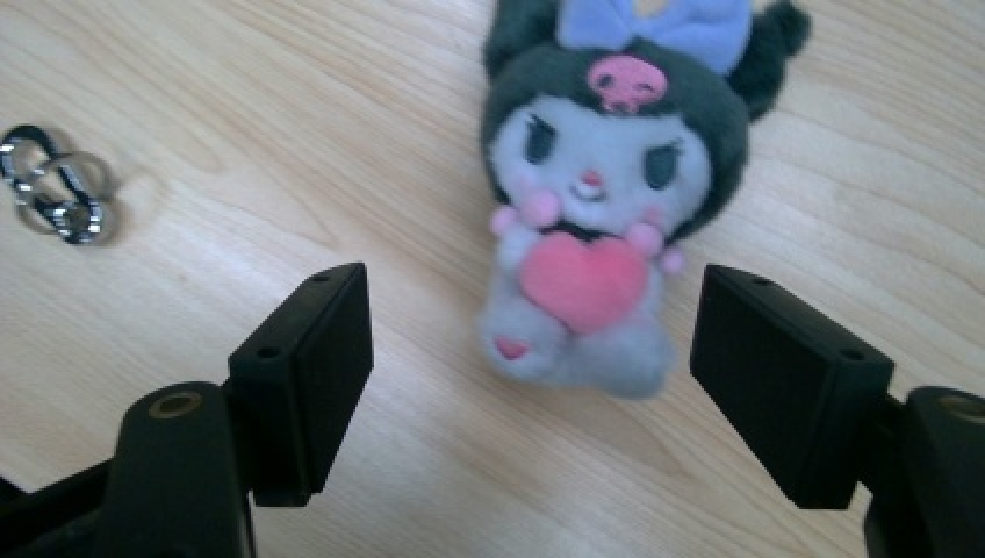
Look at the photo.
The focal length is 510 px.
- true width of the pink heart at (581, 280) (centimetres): 2.8
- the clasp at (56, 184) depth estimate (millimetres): 177
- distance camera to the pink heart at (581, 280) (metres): 0.124
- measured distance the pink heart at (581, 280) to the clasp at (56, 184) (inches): 7.4
